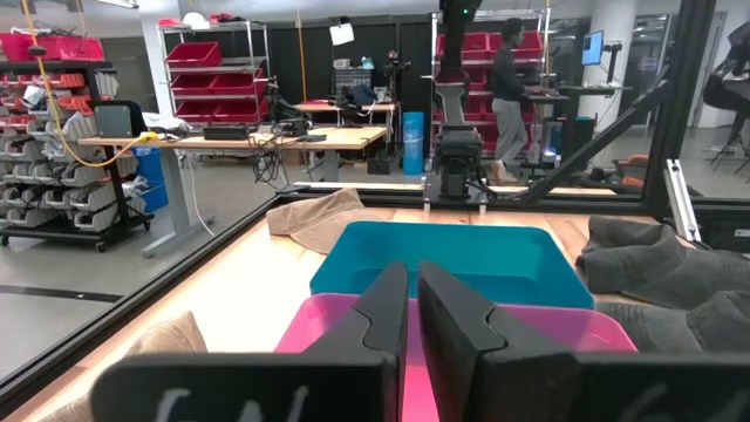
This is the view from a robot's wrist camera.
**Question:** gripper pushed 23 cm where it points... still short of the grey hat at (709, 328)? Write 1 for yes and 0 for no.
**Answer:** 0

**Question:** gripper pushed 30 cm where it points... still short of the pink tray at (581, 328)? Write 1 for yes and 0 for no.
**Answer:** 0

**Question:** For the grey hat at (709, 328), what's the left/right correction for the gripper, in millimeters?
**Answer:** 274 mm to the right

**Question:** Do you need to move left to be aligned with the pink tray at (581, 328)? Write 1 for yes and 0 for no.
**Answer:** 0

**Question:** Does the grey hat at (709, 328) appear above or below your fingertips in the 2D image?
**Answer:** below

